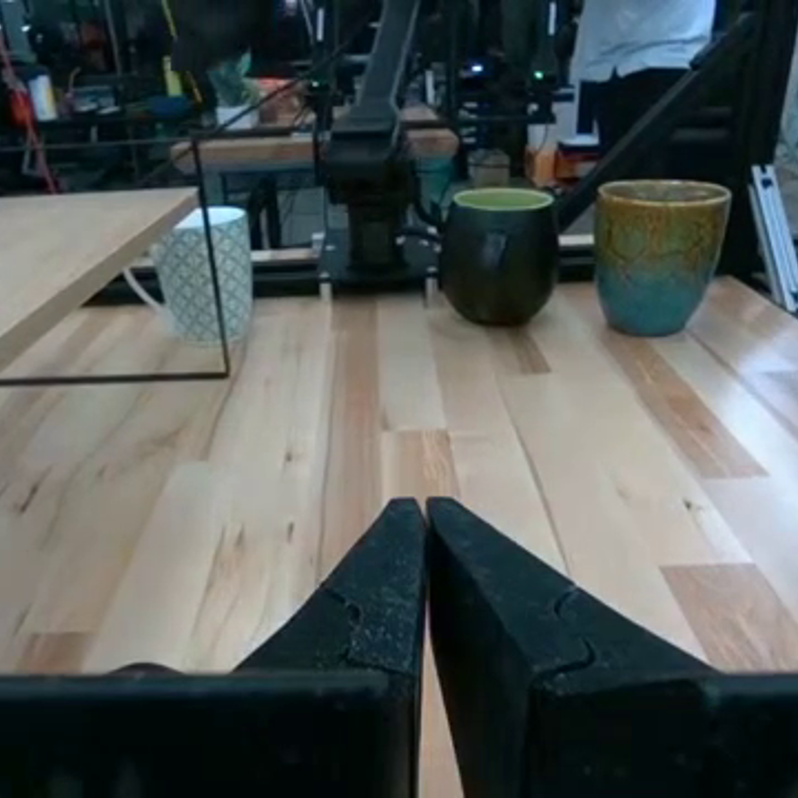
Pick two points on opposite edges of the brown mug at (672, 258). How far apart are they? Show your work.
Real span ≈ 9.7 cm
Edge pixels: (595, 258), (719, 258)
Span in pixels = 719 − 595 = 124 px
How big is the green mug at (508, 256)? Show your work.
Real span ≈ 10.4 cm
Edge pixels: (440, 256), (557, 256)
Span in pixels = 557 − 440 = 117 px
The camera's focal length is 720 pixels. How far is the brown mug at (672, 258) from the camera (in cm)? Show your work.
Depth = focal length × real span / span in pixels = 720 × 9.7 / 124 = 56.3 cm
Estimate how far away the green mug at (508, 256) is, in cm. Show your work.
Depth = focal length × real span / span in pixels = 720 × 10.4 / 117 = 64.0 cm
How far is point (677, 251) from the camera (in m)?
0.57
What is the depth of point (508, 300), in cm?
63.6
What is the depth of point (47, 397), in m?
0.57
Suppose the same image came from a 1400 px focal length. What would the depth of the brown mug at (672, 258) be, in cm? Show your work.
Depth = focal length × real span / span in pixels = 1400 × 9.7 / 124 = 109.5 cm
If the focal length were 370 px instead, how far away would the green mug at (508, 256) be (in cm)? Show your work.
Depth = focal length × real span / span in pixels = 370 × 10.4 / 117 = 32.9 cm
